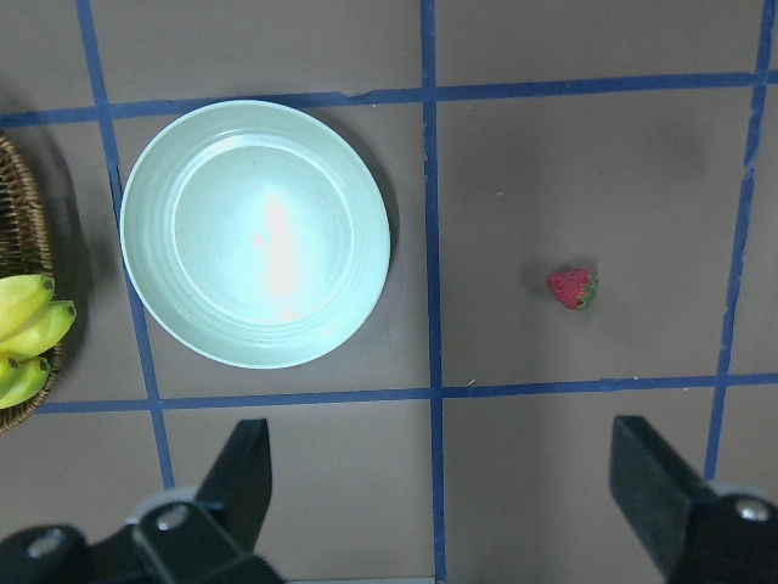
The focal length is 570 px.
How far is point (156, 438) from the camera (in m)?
0.491
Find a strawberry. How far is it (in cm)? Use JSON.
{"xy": [574, 286], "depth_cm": 42.7}
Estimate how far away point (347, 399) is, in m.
0.481
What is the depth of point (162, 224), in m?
0.427
